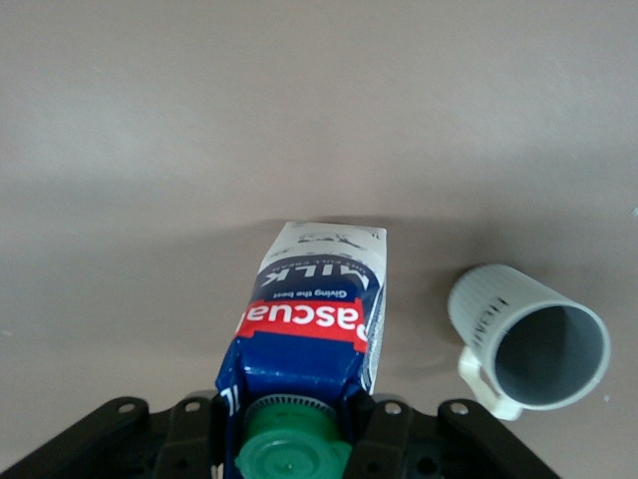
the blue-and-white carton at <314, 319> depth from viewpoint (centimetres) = 13.6
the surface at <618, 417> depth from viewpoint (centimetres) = 38.3
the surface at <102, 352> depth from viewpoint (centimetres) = 36.7
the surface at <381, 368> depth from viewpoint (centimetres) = 37.0
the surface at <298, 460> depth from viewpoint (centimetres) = 11.4
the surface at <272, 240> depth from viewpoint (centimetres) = 34.1
